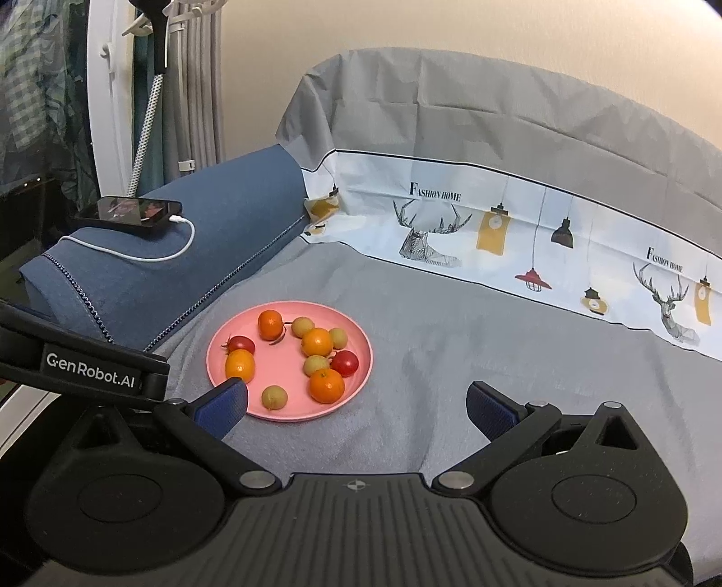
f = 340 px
shallower of pixel (418, 314) and pixel (316, 100): pixel (418, 314)
Distance (pixel (441, 57), pixel (218, 202)) (inches): 22.2
pixel (218, 202) depth (inches): 18.5
nearer of pixel (301, 407) and pixel (370, 472): pixel (370, 472)
pixel (555, 201) z-depth (inches): 24.4
viewer distance to pixel (441, 57) (inches): 23.0
